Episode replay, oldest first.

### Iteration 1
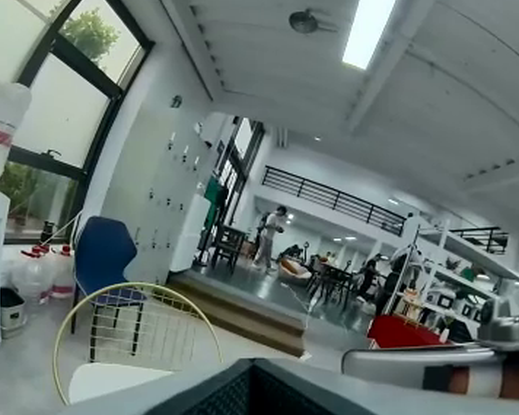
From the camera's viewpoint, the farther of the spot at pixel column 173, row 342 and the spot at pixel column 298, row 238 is the spot at pixel column 298, row 238.
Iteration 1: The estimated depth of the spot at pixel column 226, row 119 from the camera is 3.76 metres.

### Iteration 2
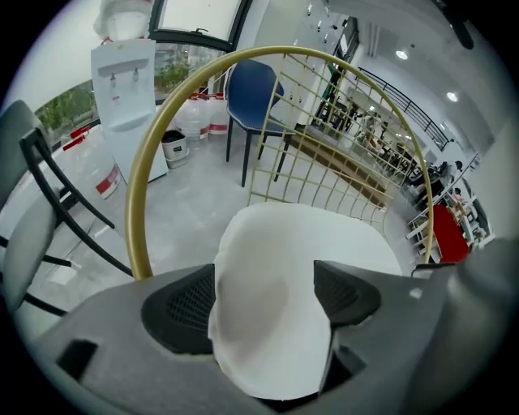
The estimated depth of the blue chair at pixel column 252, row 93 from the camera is 0.67 metres.
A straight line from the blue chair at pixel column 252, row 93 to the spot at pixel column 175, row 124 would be 0.64 metres long.
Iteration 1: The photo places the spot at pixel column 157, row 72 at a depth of 1.89 metres.
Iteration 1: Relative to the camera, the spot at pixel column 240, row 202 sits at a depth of 4.44 metres.
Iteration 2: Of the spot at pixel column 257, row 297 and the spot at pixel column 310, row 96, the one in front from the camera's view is the spot at pixel column 257, row 297.
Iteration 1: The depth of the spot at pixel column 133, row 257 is 1.42 metres.
